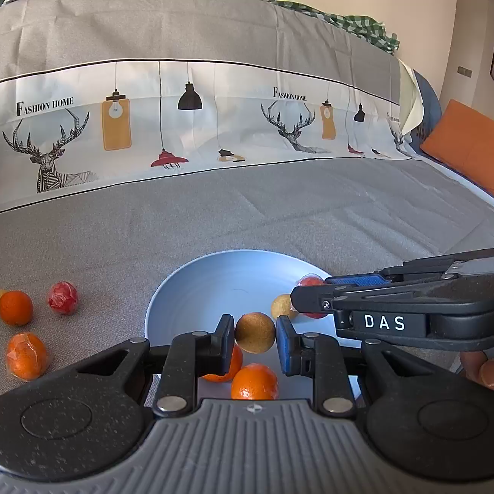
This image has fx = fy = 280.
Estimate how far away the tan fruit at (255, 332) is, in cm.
15.0
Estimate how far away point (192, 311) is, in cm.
25.6
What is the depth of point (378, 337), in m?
0.116
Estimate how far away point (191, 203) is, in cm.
42.6
